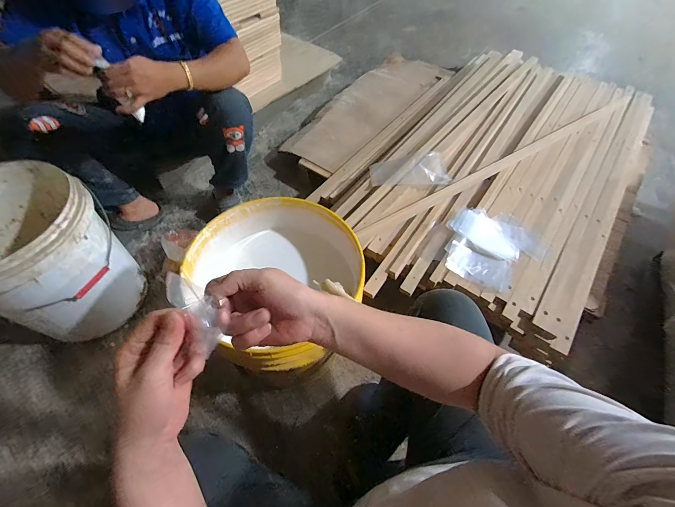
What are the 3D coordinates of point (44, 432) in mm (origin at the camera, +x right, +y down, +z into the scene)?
(-683, 416, 745)

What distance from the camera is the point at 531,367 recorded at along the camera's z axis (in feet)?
1.03

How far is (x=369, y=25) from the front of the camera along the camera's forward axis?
6.148ft

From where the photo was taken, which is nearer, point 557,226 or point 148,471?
point 148,471

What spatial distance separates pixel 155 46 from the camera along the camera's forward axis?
0.77m

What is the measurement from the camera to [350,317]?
0.33 metres

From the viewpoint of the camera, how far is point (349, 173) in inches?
41.40

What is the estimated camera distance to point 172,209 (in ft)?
3.64

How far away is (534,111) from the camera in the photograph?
1087mm

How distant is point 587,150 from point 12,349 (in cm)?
171.4

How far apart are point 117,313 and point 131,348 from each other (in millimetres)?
713

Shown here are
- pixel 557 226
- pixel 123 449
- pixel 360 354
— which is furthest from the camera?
pixel 557 226

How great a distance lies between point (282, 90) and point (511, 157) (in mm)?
963

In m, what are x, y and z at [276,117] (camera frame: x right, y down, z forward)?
(-0.268, -0.599, 1.406)

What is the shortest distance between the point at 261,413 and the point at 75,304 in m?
0.49

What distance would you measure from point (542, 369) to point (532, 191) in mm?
746

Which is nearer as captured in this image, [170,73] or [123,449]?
[123,449]

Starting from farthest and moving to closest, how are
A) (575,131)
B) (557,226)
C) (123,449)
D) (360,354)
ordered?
(575,131) → (557,226) → (360,354) → (123,449)

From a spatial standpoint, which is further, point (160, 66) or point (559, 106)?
point (559, 106)

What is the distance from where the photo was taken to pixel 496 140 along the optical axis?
102.9 cm

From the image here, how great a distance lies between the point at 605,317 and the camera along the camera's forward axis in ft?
2.65

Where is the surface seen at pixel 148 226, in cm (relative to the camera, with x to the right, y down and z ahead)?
(-62.3, -8.7, 105.2)

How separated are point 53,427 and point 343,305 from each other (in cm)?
88.0
